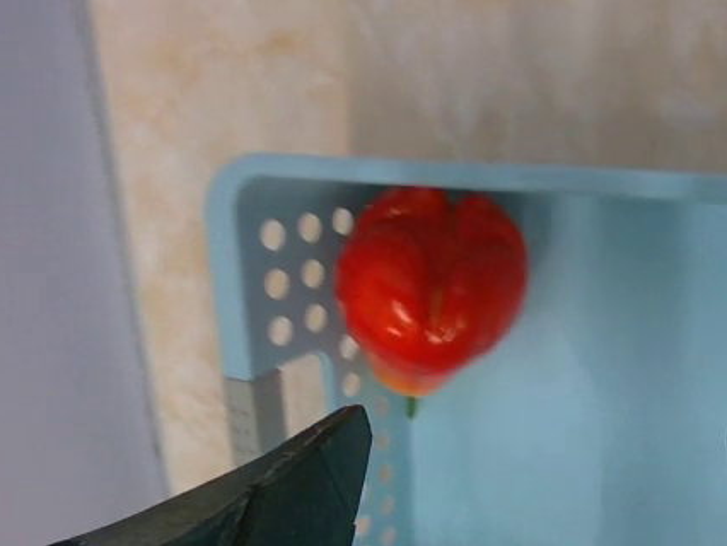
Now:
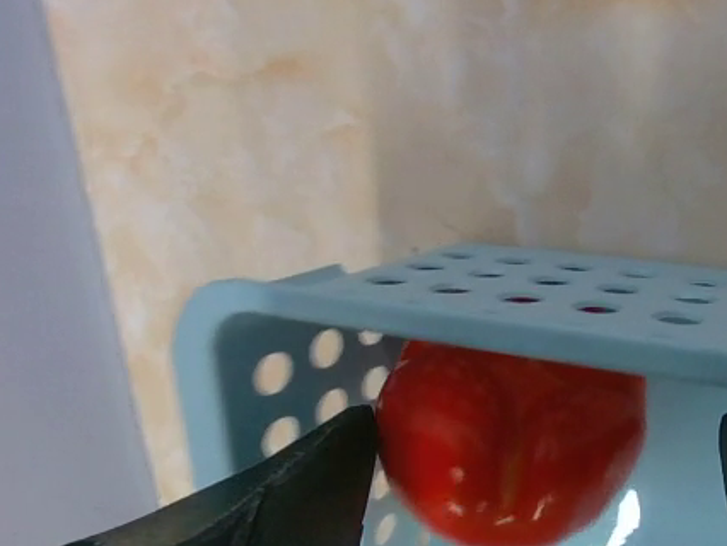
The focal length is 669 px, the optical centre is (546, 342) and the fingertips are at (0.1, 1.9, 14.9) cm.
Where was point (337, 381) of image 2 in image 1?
[316, 254]
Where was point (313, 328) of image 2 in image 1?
[303, 200]
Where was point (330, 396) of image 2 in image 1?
[311, 265]
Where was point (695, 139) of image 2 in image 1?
[576, 88]
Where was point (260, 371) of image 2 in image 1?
[265, 230]
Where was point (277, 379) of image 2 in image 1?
[276, 241]
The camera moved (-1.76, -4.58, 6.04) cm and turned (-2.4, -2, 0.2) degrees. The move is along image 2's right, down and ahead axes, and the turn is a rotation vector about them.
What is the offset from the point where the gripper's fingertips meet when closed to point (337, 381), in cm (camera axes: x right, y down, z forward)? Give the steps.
Same point in image 1: (316, 254)
Lens distortion: small
With the camera's turn undone = (316, 254) rotated by (2.4, 2, -0.2) degrees = (340, 227)
Parallax in y = 227 - 381 = -154 px
Pixels from centre = 227 - 342 = -115 px
Depth = (focal length · move down - pixels from centre · move ahead) / parallax = (669 · (-4.58) - (-115) · 6.04) / (-154) = (-3064.02 - (-694.6)) / (-154) = -2369.42 / (-154) = 15.4 cm
Right of the camera = (x - centre x) · depth / focal length = (337 - 546) · 15.4 / 669 = -4.8 cm
Down from the camera = (y - centre y) · depth / focal length = (381 - 342) · 15.4 / 669 = 0.9 cm
From the fingertips = (right, down, depth) - fingertips = (-4.8, 0.9, 15.4) - (0.1, 1.9, 14.9) = (-4.9, -1.0, 0.5) cm
Between the fingers? maybe
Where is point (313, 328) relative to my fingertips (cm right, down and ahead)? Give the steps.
Same point in image 1: (303, 200)
Lens distortion: small
With the camera's turn undone = (303, 200) rotated by (2.4, 2, -0.2) degrees = (326, 173)
Parallax in y = 173 - 328 = -155 px
Pixels from centre = 173 - 342 = -169 px
Depth = (focal length · move down - pixels from centre · move ahead) / parallax = (669 · (-4.58) - (-169) · 6.04) / (-155) = (-3064.02 - (-1020.76)) / (-155) = -2043.26 / (-155) = 13.2 cm
Right of the camera = (x - centre x) · depth / focal length = (313 - 546) · 13.2 / 669 = -4.6 cm
Down from the camera = (y - centre y) · depth / focal length = (328 - 342) · 13.2 / 669 = -0.3 cm
From the fingertips = (right, down, depth) - fingertips = (-4.6, -0.3, 13.2) - (0.1, 1.9, 14.9) = (-4.7, -2.2, -1.7) cm
Between the fingers? no
